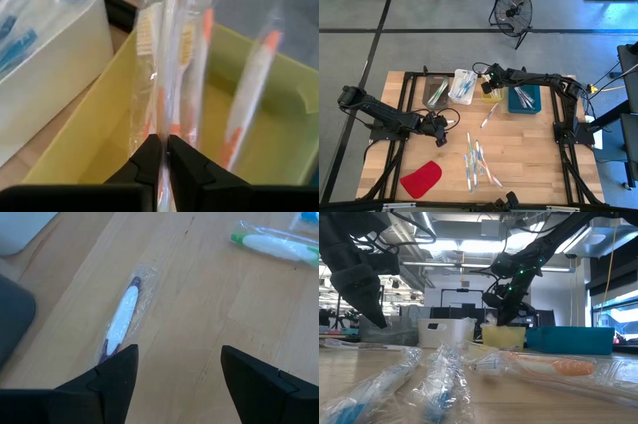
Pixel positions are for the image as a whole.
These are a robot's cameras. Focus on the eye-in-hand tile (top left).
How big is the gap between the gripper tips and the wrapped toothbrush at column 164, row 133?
0.006 metres
